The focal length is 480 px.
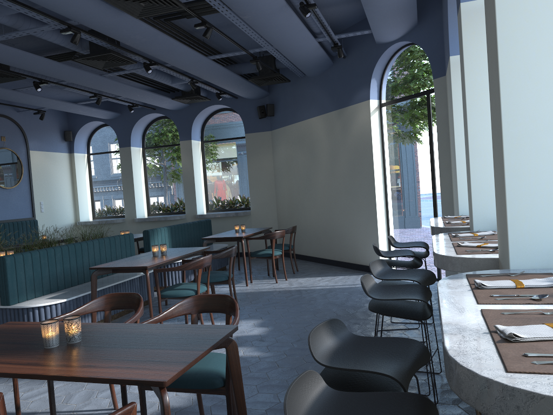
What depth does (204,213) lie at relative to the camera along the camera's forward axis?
10832mm

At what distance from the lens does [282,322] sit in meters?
5.09

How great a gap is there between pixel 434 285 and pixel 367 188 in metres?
1.89

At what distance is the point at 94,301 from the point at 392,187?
5153mm

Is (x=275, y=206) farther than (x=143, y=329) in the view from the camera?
Yes

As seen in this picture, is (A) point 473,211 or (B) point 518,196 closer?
(B) point 518,196

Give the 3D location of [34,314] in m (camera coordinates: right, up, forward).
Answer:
(-2.41, -1.06, 4.77)

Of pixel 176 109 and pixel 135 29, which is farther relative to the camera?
pixel 176 109

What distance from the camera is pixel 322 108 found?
8.43 m

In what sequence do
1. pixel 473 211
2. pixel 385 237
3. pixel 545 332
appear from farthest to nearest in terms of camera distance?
pixel 385 237 → pixel 473 211 → pixel 545 332

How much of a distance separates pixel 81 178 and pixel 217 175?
3584mm

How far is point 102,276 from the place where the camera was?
242 inches

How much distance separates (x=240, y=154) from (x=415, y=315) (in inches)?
342

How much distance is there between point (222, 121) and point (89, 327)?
8.94 metres

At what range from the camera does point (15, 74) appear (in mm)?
7287

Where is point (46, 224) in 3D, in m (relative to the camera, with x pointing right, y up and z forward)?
(-5.24, -0.39, 10.90)

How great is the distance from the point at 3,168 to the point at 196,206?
13.2 ft

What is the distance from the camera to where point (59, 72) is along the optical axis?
7.12 meters

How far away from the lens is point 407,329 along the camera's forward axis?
4.55 meters

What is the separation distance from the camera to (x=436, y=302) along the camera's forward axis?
5474 millimetres

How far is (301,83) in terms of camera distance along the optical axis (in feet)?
29.5

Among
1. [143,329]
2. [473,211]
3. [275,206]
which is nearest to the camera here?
[143,329]

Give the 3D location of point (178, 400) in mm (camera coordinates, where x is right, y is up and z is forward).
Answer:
(-681, -1342, 3330)
